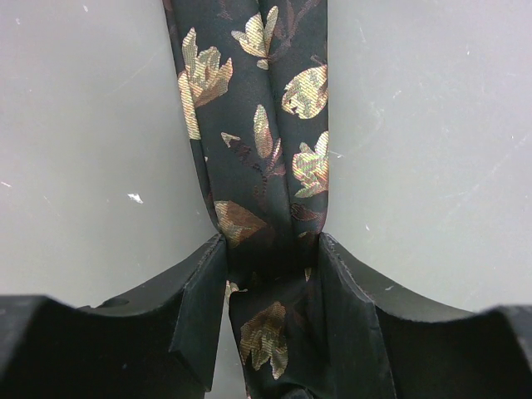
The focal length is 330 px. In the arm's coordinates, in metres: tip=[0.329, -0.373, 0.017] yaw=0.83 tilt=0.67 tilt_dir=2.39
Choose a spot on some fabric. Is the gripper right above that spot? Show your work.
Fabric: at (250, 57)
Where the gripper would land: (272, 241)
Gap right in the image ≈ -0.007 m
Gap up in the image ≈ 0.076 m
Image right, in the arm's axes = (cos(yaw), sin(yaw)) = (cos(0.83), sin(0.83)) = (0.675, 0.738)
Image up, in the arm's axes = (-sin(yaw), cos(yaw)) = (-0.738, 0.675)
Move = gap right × image right + gap up × image up = -0.007 × (0.675, 0.738) + 0.076 × (-0.738, 0.675) = (-0.061, 0.046) m
Target = tip + move = (0.329, -0.373) + (-0.061, 0.046) = (0.268, -0.327) m
Length of the move = √((-0.061)² + 0.046²) = 0.076 m
Lined up (within 0.02 m)? 0.076 ≥ 0.02, so no
